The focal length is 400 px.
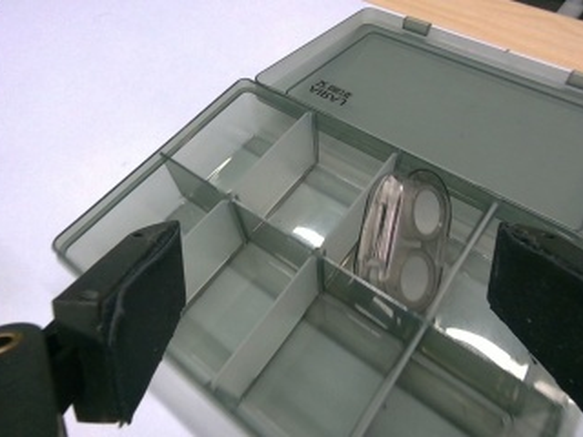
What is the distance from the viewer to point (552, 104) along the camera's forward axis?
23.6 centimetres

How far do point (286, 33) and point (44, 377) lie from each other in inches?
11.91

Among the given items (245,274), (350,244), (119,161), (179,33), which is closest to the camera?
(350,244)

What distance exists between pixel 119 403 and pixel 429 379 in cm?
13.9

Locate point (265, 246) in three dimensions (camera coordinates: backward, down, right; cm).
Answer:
(-20.1, 1.4, -1.3)

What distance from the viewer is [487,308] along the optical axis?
180 millimetres

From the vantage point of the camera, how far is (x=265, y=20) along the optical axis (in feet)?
1.034

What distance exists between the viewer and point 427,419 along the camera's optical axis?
0.523 ft

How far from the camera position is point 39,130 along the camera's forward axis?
0.270 metres

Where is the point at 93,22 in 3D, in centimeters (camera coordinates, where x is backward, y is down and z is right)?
(-33.3, -16.4, -16.5)

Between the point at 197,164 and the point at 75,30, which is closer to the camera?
the point at 197,164

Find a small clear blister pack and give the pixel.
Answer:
(403, 239)

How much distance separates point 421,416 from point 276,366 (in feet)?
0.210

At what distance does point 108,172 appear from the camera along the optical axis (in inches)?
9.67

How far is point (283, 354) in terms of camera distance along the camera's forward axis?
17.8 centimetres

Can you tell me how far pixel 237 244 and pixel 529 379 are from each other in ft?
0.472

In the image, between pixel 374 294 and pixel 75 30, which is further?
pixel 75 30

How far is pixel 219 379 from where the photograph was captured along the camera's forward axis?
5.40 inches
